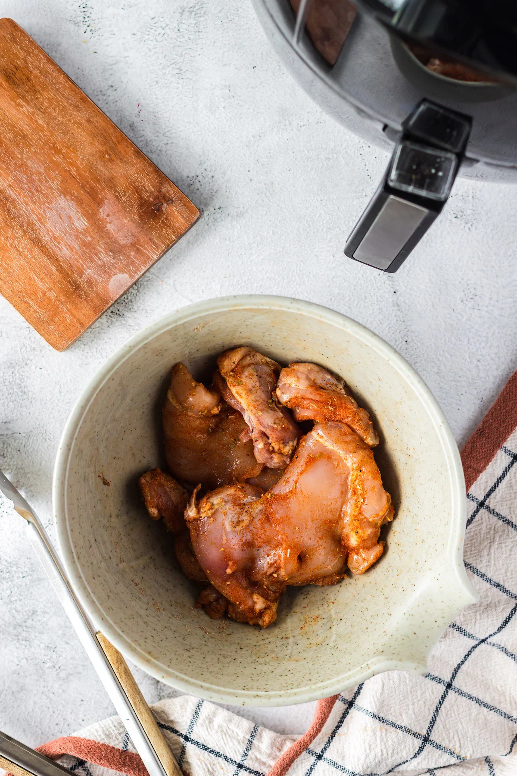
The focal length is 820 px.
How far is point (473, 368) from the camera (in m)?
0.618
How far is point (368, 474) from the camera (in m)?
0.500
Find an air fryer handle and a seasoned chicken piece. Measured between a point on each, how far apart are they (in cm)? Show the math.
Air fryer handle: at (410, 187), depth ≈ 40.4 cm
Seasoned chicken piece: at (292, 524), depth ≈ 51.1 cm
Offset in the image plane ≈ 19.1 cm
Depth offset = 51.1 - 40.4 = 10.7 cm
Distance = √(offset in the image plane² + depth offset²) = √(19.1² + 10.7²) = 21.9 cm
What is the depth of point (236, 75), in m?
0.606
